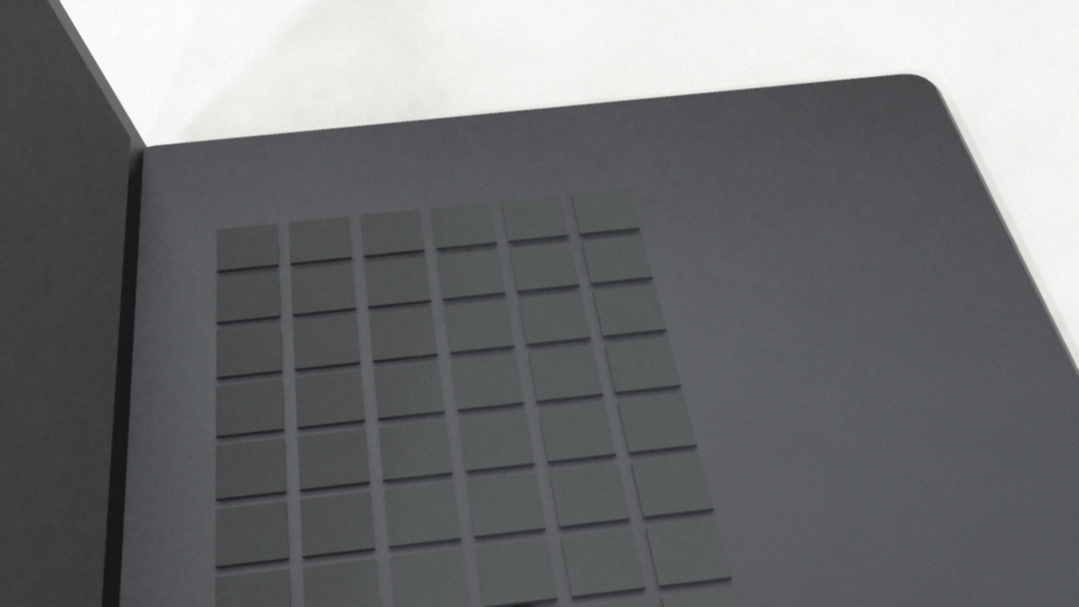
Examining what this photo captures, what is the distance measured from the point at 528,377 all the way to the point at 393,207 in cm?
7.3

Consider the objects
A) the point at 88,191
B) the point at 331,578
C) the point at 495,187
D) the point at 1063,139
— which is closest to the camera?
the point at 331,578

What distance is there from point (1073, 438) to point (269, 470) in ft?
0.612

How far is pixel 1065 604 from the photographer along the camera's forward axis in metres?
0.359

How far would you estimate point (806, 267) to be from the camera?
43.4cm

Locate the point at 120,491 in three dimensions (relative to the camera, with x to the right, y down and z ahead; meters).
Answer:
(-0.095, 0.043, 0.382)

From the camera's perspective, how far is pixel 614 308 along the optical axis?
0.423 meters

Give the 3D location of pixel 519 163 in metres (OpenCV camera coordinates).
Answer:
(-0.005, -0.039, 0.466)

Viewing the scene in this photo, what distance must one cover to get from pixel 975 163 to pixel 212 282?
21.0cm

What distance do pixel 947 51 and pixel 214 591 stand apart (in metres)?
0.286

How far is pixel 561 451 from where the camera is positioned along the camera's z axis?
0.390 metres

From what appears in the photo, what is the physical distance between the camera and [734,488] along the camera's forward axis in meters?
0.383

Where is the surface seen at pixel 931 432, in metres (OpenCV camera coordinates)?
(0.092, 0.030, 0.394)

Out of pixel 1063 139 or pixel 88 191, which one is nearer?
pixel 88 191

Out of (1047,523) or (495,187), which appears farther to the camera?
(495,187)

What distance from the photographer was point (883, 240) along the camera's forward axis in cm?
44.1

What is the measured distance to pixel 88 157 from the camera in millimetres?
424

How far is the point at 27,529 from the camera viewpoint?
12.92 inches

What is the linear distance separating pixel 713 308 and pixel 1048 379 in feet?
0.271

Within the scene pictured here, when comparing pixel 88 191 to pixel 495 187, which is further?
pixel 495 187

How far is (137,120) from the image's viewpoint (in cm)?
50.1

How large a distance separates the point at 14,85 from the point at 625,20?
21.1cm

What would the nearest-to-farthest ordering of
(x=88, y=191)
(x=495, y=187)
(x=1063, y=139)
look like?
1. (x=88, y=191)
2. (x=495, y=187)
3. (x=1063, y=139)
